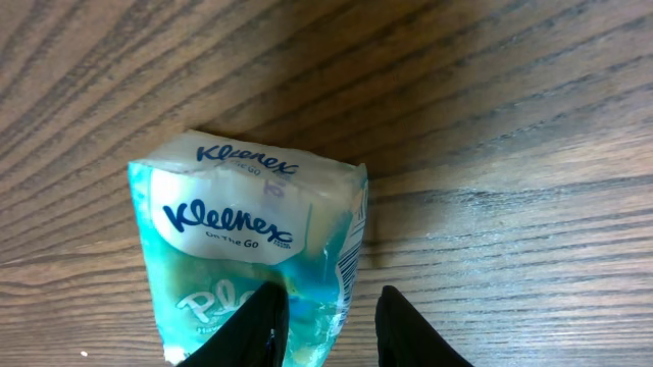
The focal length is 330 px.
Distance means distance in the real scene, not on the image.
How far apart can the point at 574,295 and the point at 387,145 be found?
0.231ft

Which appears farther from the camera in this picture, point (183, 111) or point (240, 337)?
point (183, 111)

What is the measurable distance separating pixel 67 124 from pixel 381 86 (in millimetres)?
99

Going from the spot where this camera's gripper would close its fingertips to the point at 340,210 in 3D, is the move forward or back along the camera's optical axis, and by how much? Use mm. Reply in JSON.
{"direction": "back", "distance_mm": 18}

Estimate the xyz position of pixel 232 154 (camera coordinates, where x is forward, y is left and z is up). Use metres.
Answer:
(0.086, 0.025, 0.008)

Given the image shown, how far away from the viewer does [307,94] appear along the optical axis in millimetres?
83

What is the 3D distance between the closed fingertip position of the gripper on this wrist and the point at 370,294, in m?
0.022

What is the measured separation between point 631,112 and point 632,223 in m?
0.029

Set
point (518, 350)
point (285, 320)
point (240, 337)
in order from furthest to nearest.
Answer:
1. point (518, 350)
2. point (285, 320)
3. point (240, 337)

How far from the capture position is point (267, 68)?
0.269 ft

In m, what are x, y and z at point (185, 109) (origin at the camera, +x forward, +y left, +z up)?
(0.093, 0.040, 0.021)

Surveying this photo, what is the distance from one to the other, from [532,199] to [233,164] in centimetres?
7.5

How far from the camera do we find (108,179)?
0.112m

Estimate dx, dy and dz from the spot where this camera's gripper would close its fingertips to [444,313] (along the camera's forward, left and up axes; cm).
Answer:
(1.3, -3.9, -0.9)

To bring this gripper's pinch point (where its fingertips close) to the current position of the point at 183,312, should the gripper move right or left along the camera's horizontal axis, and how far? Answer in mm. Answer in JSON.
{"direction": "left", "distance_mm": 40}

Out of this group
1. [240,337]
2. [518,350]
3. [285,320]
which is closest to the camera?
[240,337]

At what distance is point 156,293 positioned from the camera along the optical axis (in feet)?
0.307

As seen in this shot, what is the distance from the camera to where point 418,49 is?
73mm

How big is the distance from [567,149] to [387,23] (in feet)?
0.166

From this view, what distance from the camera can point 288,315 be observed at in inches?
3.49

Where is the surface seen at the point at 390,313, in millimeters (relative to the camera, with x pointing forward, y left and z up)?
(77, -15, -30)

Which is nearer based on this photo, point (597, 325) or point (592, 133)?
point (592, 133)

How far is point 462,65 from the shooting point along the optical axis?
0.238 feet

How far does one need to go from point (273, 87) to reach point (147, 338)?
14.1cm

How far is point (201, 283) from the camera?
0.288 feet

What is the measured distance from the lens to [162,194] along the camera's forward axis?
79mm
